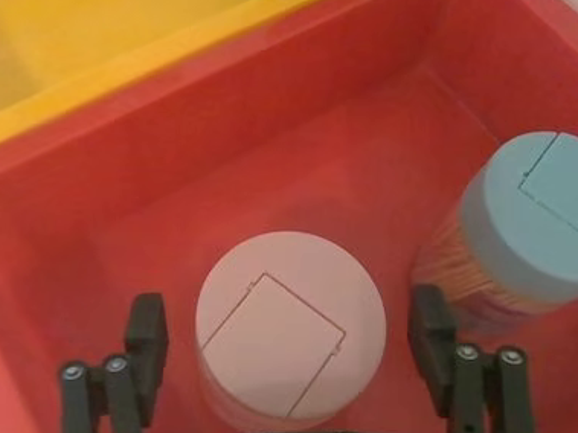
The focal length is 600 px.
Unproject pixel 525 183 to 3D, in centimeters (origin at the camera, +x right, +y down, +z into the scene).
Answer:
(6.9, -1.0, 17.7)

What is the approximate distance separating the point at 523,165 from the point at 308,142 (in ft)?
0.360

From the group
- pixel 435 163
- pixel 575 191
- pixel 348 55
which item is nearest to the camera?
pixel 575 191

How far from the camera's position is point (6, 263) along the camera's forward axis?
0.708 feet

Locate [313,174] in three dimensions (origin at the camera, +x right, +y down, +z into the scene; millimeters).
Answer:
(10, -19, 263)

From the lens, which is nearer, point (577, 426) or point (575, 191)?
point (575, 191)

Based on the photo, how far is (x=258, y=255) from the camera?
15.9 cm

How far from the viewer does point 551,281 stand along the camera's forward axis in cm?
17.0

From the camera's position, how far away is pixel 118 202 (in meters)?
0.231

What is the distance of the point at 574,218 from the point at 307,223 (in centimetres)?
10.8

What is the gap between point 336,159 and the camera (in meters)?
0.267

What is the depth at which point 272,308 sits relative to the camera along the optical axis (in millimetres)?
153

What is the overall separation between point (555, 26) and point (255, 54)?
0.379 feet

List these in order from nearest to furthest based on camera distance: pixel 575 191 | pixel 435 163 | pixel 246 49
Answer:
pixel 575 191 → pixel 246 49 → pixel 435 163

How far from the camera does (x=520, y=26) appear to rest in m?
0.237

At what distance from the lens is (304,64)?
233 millimetres

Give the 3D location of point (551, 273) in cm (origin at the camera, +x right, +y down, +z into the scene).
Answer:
(7.2, 1.6, 16.8)

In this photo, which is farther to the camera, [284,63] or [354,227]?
[354,227]

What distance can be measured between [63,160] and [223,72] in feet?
0.203

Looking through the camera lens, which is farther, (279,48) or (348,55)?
(348,55)

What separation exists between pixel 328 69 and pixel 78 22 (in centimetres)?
13.1

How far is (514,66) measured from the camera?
249 mm
